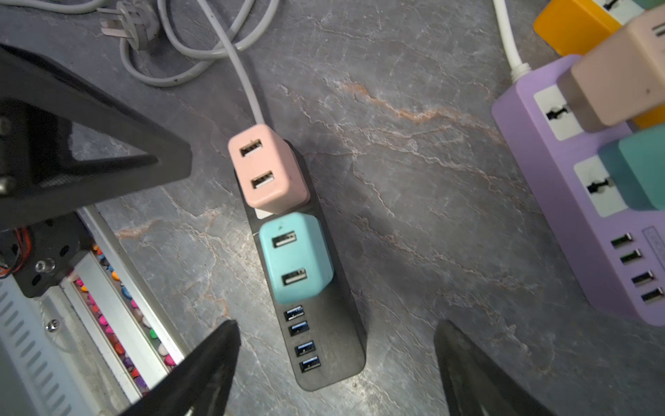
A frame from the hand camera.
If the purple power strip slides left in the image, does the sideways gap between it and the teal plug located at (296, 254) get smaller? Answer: yes
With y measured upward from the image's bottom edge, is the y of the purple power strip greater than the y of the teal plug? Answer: yes
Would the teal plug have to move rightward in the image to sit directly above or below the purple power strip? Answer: yes
